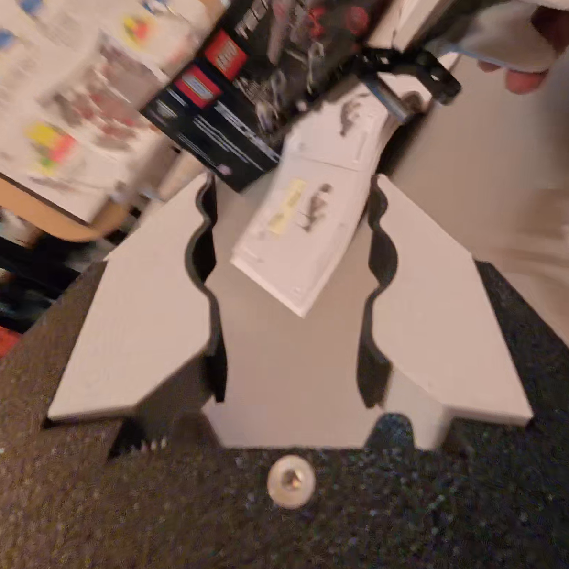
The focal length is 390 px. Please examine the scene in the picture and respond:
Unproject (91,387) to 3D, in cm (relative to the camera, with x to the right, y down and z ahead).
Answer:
(-3.3, 1.6, 7.0)

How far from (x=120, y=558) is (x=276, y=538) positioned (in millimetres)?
18

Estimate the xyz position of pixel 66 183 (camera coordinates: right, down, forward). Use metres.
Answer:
(-0.225, -0.111, 0.389)

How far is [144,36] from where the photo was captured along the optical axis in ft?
1.283

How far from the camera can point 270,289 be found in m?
0.327

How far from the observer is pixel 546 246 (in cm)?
19.1

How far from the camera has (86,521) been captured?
0.174 feet

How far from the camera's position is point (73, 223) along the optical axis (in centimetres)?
39.7

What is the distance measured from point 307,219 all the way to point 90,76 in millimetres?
288

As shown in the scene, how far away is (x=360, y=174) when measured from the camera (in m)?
0.283

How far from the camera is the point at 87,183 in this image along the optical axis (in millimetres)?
390

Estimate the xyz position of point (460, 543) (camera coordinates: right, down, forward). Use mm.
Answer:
(20, 29, 51)

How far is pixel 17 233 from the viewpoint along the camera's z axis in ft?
4.885

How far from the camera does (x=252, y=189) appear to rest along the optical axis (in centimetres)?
42.0

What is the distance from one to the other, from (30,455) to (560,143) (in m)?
0.262
